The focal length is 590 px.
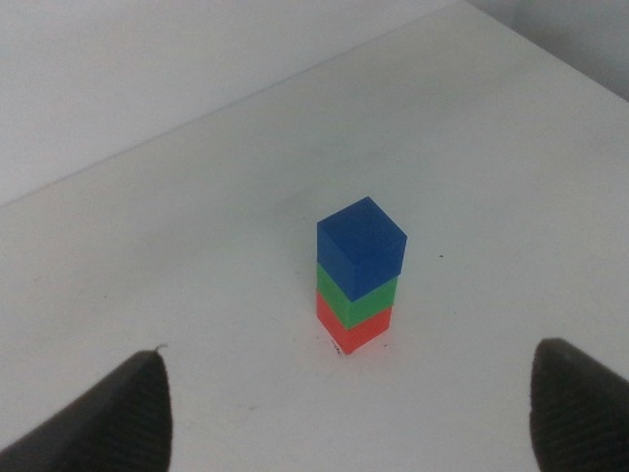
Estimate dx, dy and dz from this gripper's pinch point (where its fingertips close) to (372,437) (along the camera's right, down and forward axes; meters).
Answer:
(0.041, 0.141, 0.380)

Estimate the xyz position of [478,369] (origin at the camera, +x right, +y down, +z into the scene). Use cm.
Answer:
(14.8, 12.0, 52.9)

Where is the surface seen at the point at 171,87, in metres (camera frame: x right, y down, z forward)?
(-0.166, -0.173, 0.699)

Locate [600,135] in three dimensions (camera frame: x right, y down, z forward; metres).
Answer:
(0.338, -0.118, 0.691)

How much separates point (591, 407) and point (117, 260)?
590 millimetres

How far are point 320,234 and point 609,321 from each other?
29.9 cm

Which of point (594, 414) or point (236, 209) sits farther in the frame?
point (236, 209)

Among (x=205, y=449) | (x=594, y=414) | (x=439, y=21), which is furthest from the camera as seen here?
(x=439, y=21)

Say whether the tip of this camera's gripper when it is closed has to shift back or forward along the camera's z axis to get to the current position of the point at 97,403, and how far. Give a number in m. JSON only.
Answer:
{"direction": "back", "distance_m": 0.024}

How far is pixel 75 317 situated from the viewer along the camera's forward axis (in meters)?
0.588

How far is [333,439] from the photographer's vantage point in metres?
0.499

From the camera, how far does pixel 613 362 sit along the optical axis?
1.721 feet

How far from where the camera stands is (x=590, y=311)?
1.827 feet

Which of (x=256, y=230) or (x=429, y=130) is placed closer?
(x=256, y=230)

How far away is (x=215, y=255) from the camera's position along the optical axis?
62.3cm

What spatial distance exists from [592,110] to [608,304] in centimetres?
27.7

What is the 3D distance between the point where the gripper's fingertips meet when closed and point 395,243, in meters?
0.331

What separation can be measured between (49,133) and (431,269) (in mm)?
428

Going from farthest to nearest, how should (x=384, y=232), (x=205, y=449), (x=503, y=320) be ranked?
(x=503, y=320), (x=205, y=449), (x=384, y=232)

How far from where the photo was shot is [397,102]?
74.7 cm

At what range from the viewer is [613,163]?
2.181 ft

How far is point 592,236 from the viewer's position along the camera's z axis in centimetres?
60.7

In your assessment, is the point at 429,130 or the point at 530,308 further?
the point at 429,130

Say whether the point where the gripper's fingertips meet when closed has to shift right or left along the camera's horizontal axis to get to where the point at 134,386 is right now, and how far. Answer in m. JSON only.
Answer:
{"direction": "left", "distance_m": 0.039}

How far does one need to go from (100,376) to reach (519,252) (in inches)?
16.66

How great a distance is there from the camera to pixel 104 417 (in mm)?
90

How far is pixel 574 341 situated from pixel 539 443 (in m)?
0.474
